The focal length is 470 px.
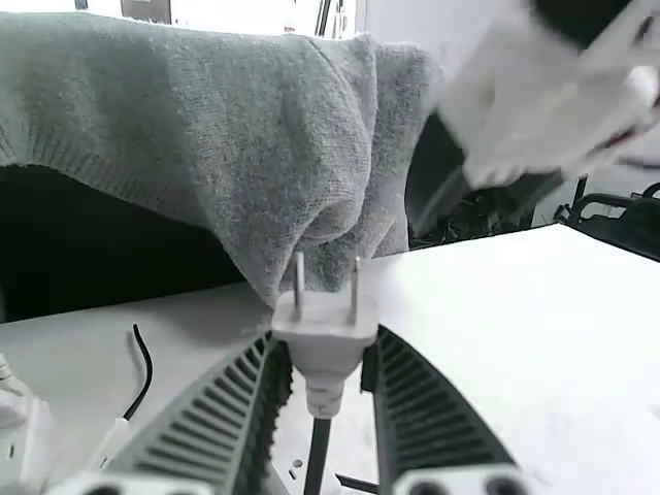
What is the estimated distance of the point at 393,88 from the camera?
0.42 m

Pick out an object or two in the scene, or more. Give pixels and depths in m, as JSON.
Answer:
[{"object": "white two-prong plug", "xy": [321, 320], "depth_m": 0.122}]

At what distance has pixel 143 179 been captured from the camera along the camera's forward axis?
40.2 centimetres

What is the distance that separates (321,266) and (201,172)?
14.1 centimetres

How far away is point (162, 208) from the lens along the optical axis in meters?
0.42

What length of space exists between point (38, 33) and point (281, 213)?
0.22 metres

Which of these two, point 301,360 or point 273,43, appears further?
point 273,43

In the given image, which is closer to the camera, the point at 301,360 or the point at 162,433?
the point at 162,433

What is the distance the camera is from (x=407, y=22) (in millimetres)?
2342

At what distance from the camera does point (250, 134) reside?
357 millimetres

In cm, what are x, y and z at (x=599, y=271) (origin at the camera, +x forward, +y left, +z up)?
(48.2, -28.5, -3.0)

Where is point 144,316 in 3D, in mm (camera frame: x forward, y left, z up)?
(398, 150, -63)

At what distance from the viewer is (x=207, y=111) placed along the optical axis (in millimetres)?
355

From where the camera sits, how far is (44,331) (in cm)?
37.0

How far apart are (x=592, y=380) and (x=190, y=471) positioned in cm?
33.3

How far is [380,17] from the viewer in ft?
7.58

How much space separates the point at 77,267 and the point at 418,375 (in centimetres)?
40.7

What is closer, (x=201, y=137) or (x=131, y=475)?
(x=131, y=475)
